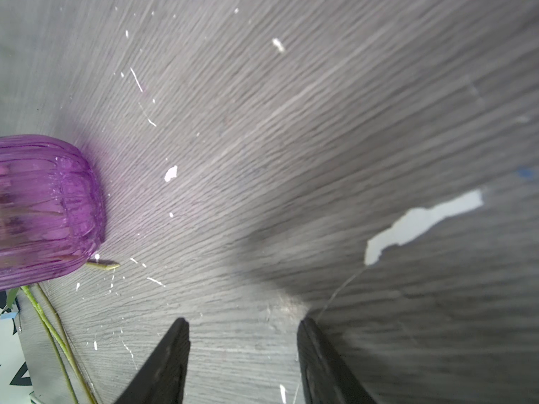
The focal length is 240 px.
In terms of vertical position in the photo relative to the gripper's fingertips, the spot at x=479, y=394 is further down.
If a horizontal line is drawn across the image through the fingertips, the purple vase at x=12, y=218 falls above it.
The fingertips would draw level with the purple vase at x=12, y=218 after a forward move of 6.4 centimetres.
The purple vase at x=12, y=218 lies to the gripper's left.
